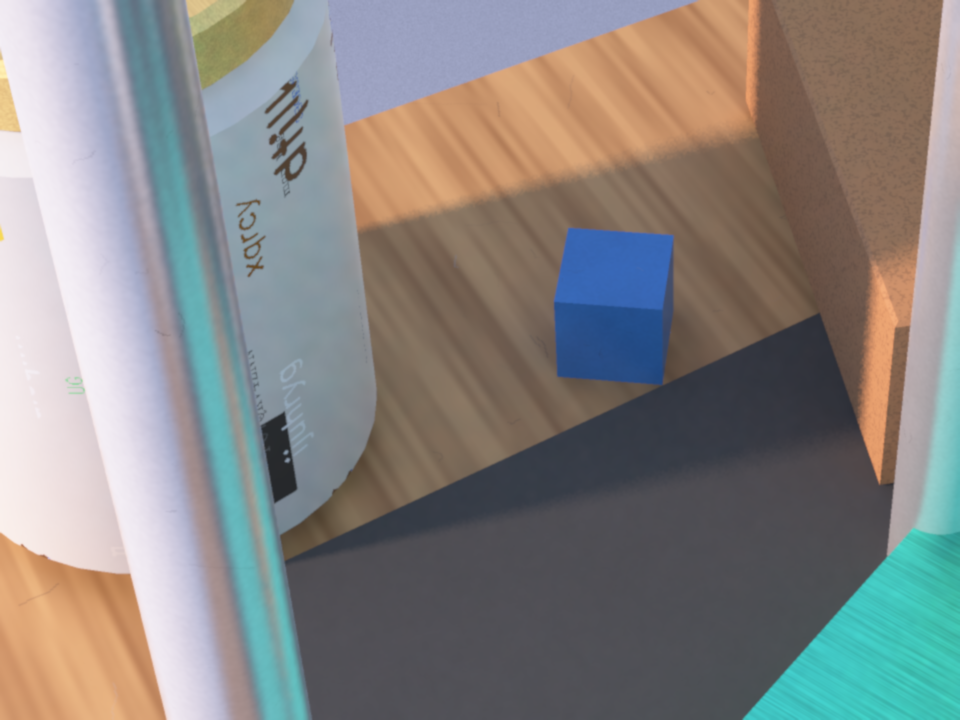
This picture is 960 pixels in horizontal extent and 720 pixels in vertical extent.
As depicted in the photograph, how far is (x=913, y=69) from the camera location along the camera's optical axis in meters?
0.502

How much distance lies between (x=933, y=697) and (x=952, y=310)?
6.9 cm

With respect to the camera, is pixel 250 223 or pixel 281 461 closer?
pixel 250 223

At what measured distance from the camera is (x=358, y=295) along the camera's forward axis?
1.547ft

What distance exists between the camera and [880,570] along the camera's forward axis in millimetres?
448

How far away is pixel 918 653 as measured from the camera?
43.5cm

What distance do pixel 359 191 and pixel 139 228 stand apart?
1.097 ft

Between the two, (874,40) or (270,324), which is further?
(874,40)

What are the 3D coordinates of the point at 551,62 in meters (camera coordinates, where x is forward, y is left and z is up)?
(0.583, -0.017, 0.070)

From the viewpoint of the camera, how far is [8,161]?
400 millimetres

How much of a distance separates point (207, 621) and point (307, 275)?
186 millimetres

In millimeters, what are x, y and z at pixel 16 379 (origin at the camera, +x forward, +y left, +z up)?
(438, 83, -3)

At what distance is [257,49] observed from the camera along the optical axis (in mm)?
408

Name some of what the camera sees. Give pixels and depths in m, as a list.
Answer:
- cube (614, 306): 0.494 m

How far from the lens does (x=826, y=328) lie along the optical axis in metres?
0.513

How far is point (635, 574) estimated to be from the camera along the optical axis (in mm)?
472

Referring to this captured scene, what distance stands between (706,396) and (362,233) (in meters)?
0.091

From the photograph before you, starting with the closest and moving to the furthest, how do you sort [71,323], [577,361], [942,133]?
[71,323] → [942,133] → [577,361]
